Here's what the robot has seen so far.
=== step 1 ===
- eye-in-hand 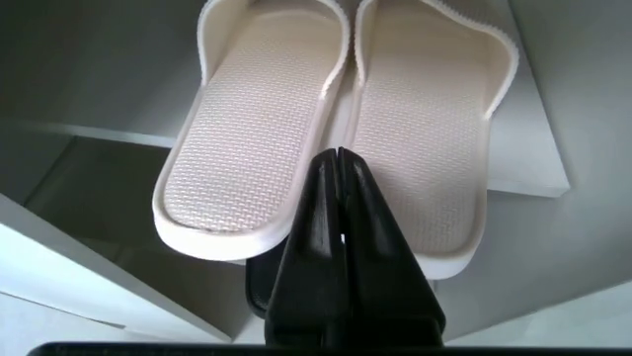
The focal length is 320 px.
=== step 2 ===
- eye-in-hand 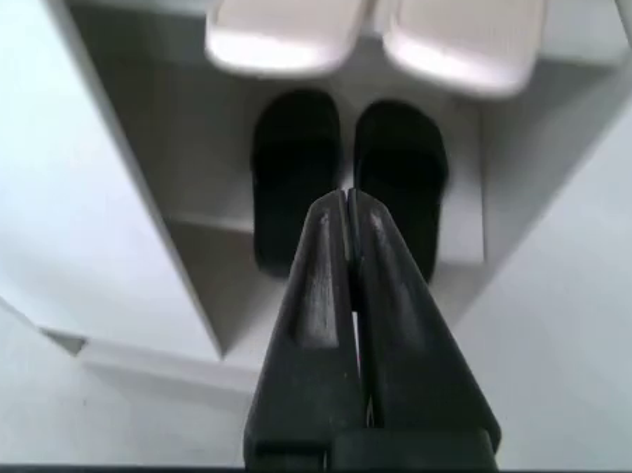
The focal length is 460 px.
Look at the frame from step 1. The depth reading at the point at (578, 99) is 16.6 cm.
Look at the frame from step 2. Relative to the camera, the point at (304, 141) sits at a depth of 32.9 cm.
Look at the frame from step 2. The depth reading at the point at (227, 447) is 53.9 cm.
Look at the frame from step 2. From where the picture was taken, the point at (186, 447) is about 54.4 cm away.
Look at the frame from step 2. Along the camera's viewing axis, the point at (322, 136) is 32.9 cm out.
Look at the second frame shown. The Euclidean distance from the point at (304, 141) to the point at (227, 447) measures 39.2 cm.
